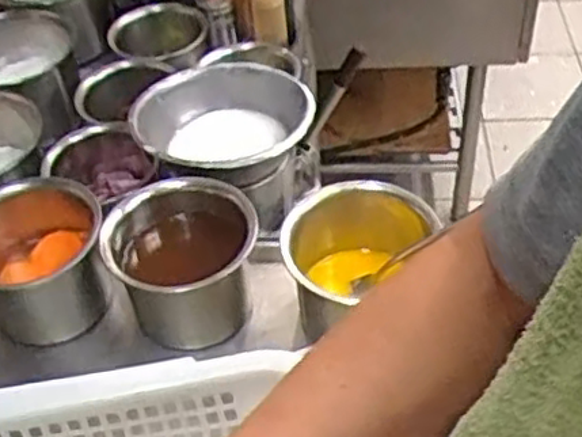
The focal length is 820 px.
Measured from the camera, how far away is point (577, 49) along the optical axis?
2.125 meters

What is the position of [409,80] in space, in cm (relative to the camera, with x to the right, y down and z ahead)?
(21.0, -24.5, 145.4)

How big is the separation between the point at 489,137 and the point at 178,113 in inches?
47.30

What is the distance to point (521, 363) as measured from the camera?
0.891ft

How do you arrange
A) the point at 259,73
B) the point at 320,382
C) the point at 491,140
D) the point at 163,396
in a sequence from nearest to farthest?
the point at 320,382
the point at 163,396
the point at 259,73
the point at 491,140

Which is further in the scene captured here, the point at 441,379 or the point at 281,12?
the point at 281,12

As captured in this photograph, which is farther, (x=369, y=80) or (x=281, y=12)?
(x=369, y=80)

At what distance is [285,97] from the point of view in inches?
30.23

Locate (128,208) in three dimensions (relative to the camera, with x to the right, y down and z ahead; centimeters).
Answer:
(-12.3, -0.8, 61.8)

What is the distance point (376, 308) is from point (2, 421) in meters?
0.235

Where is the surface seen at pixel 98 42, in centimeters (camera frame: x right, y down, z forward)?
(-22.4, -20.4, 94.9)

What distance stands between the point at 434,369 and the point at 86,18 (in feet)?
2.174

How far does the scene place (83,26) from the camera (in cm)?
90.7

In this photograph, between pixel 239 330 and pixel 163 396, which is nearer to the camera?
pixel 163 396

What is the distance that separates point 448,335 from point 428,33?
3.577 feet

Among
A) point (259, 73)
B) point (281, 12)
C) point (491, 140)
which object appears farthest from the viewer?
point (491, 140)

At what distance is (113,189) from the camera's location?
82.9cm

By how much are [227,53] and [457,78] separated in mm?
732

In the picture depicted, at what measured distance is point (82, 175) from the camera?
31.67 inches

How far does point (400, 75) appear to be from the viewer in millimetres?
1428

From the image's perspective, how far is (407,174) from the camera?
5.373ft

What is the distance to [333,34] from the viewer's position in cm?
126.6

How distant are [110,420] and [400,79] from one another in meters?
1.067
